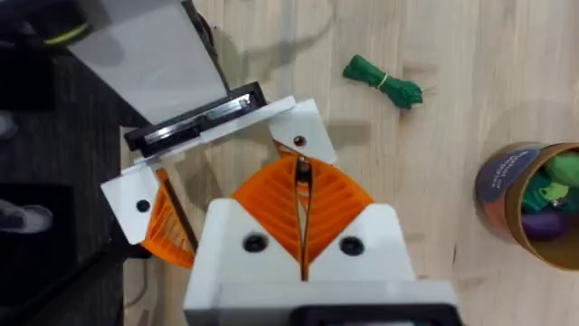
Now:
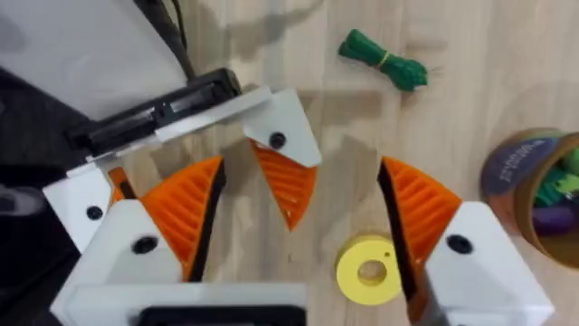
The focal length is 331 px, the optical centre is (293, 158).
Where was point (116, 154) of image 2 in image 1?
[160, 156]
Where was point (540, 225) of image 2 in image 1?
[531, 230]
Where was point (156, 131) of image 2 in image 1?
[201, 133]
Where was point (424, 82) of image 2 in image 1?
[420, 101]
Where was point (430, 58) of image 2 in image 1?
[423, 80]
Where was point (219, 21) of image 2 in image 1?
[238, 47]
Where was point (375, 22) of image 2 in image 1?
[375, 48]
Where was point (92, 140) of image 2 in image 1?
[146, 142]
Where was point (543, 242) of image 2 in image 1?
[535, 245]
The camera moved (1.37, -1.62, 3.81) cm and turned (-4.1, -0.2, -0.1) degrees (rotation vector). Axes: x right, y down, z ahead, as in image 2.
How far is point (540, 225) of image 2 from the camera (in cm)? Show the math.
Match in image 1: (531, 230)
Lens distortion: small
With the camera's turn undone = (531, 230) rotated by (4.1, 0.2, 0.1) degrees = (530, 206)
Parallax in y = 206 − 225 = -19 px
Pixels from centre = 206 − 158 = 48 px
Depth = (focal length × move down − pixels from centre × move ahead) ÷ parallax = (331 × (-1.62) − 48 × 3.81) ÷ (-19) = (-536.22 − 182.88) ÷ (-19) = -719.1 ÷ (-19) = 37.8 cm
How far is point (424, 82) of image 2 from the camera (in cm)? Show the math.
Match in image 1: (420, 101)
Lens distortion: small
With the camera's turn undone = (420, 101) rotated by (4.1, 0.2, 0.1) degrees = (423, 76)
Parallax in y = 76 − 82 = -6 px, too small to triangulate
Depth by eye ≈ 35.8 cm
